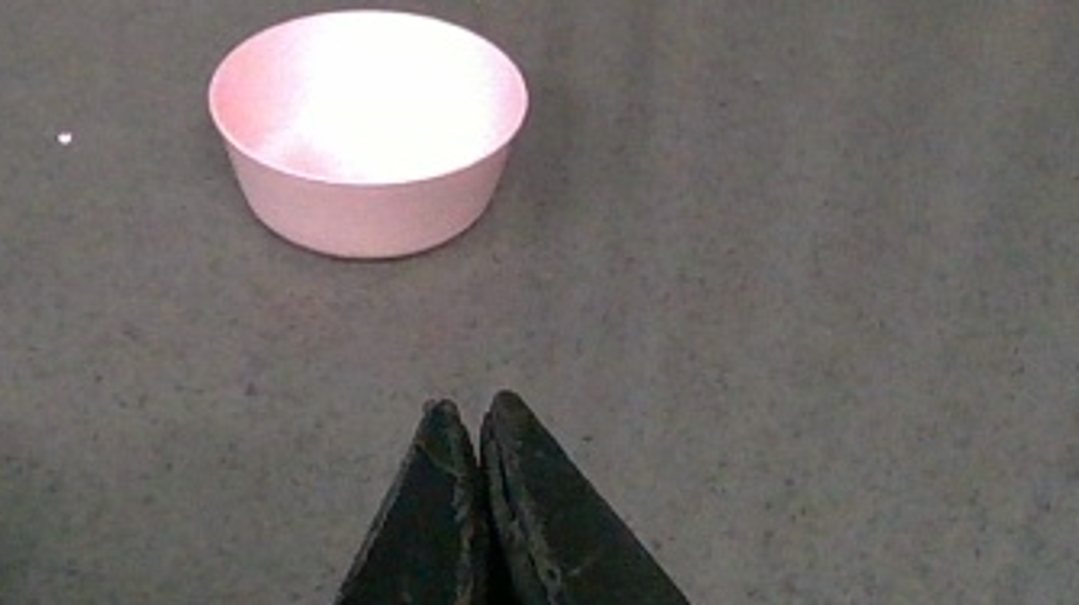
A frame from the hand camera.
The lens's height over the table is 11.9 inches.
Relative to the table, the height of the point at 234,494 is 0.0 inches.
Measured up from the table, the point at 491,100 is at 1.5 inches.
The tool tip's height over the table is 9.0 inches.
